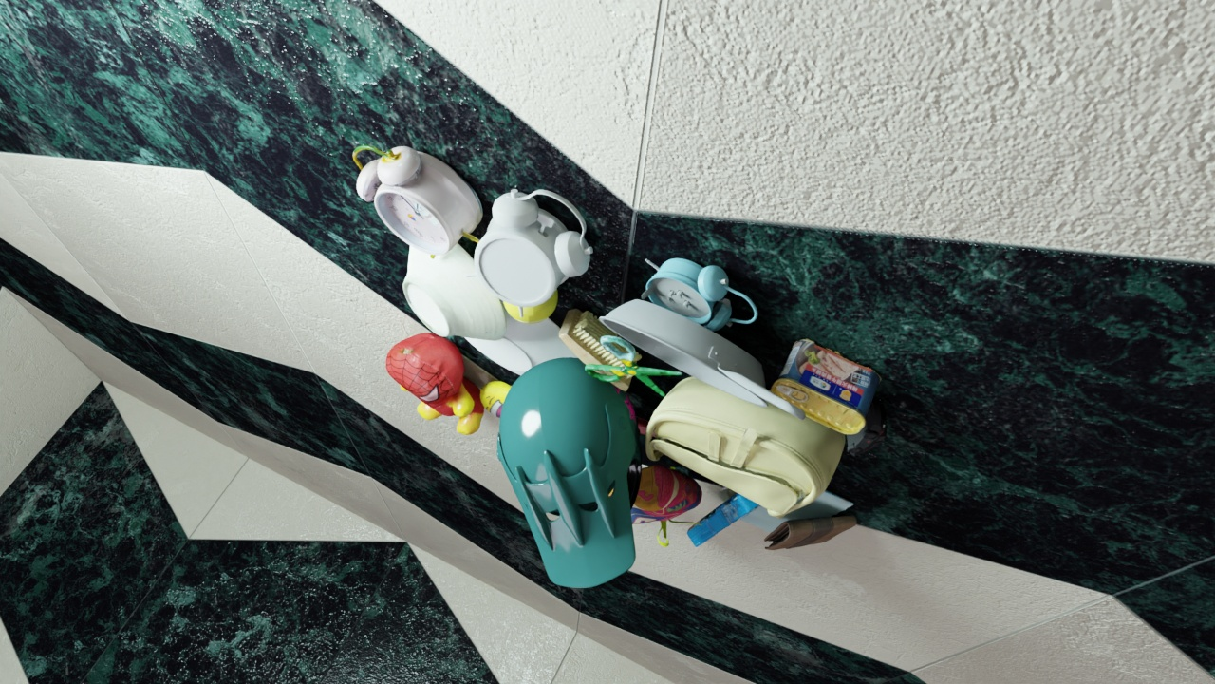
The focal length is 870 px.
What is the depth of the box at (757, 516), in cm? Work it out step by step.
Edges: (689, 528), (854, 524)
Real size: about 23.8 cm
Size in the image = sqrt((854 - 689)^2 + (528 - 524)^2) = 165 px
Distance from the camera = focal length * real size / size in the image = 870 * 23.8 / 165 = 125.5 cm
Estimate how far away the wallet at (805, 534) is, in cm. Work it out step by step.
Edges: (764, 538), (855, 525)
Real size: about 12.9 cm
Size in the image = sqrt((855 - 764)^2 + (538 - 525)^2) = 92 px
Distance from the camera = focal length * real size / size in the image = 870 * 12.9 / 92 = 122.0 cm
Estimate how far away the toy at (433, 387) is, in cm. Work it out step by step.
Edges: (406, 338), (476, 431)
Real size: about 18.5 cm
Size in the image = sqrt((476 - 406)^2 + (431 - 338)^2) = 116 px
Distance from the camera = focal length * real size / size in the image = 870 * 18.5 / 116 = 138.8 cm
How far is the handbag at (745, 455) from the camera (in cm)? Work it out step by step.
Edges: (658, 403), (829, 484)
Real size: about 22.8 cm
Size in the image = sqrt((829 - 658)^2 + (484 - 403)^2) = 189 px
Distance from the camera = focal length * real size / size in the image = 870 * 22.8 / 189 = 105.0 cm
